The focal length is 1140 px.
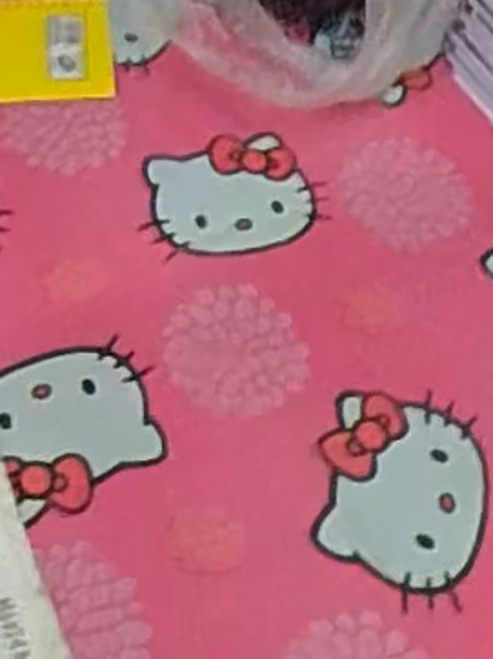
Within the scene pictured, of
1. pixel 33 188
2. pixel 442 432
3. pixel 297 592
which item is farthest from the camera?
pixel 33 188

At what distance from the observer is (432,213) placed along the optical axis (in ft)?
1.857

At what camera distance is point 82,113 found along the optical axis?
58.9 centimetres

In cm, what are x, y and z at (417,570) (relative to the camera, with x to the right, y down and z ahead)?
(6.8, 9.6, 45.8)

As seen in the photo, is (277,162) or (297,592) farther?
(277,162)

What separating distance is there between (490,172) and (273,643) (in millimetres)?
270

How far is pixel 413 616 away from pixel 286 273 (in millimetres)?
173

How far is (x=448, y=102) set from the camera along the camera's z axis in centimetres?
60.6

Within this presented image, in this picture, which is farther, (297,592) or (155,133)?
(155,133)

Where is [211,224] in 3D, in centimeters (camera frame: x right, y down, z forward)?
(-1.7, -5.1, 55.0)

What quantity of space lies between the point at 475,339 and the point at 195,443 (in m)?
0.138

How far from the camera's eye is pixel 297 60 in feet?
1.921

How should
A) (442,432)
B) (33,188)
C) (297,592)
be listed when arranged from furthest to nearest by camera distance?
(33,188)
(442,432)
(297,592)

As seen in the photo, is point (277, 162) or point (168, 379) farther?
point (277, 162)

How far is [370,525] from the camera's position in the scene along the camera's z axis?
467mm

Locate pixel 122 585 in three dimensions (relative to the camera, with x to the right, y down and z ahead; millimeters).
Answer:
(-48, 100, 446)

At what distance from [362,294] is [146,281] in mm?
101

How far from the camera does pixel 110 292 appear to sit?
0.527m

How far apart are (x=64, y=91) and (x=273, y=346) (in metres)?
0.189

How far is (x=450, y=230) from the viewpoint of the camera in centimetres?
56.0

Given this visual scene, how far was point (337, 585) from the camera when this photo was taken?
452mm

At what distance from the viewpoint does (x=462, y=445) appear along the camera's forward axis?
1.608 ft

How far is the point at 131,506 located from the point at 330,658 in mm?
99
